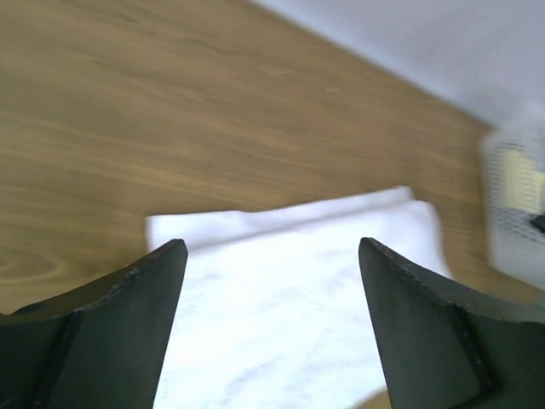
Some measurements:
<question>Relative to the camera, is the white towel @ [289, 308] farther off than the basket @ [515, 200]?
1) Yes 2) No</question>
<answer>2) No</answer>
<question>By how much does the camera's distance to the spot at [415, 158] exceed its distance to the spot at [28, 112]?
1) 13 centimetres 2) 25 centimetres</question>
<answer>2) 25 centimetres</answer>
<question>I'd like the distance from the camera to the spot at [71, 375].
1) 11 centimetres 2) 7 centimetres 3) 18 centimetres</question>
<answer>2) 7 centimetres</answer>
<question>Of the spot at [149, 320] and the spot at [176, 152], is the latter farther from the camera?
1) No 2) Yes</question>
<answer>2) Yes</answer>
<question>Along the viewing direction, how far away is the spot at [157, 364]?
1) 11 centimetres 2) 47 centimetres 3) 23 centimetres</question>
<answer>1) 11 centimetres</answer>
<question>Estimate how far from the lens the spot at [399, 171] is.
1) 31 centimetres 2) 53 centimetres</question>
<answer>2) 53 centimetres</answer>
<question>Next, the distance between the spot at [71, 375] and the spot at [415, 158].
1) 31 centimetres 2) 58 centimetres</question>
<answer>2) 58 centimetres</answer>
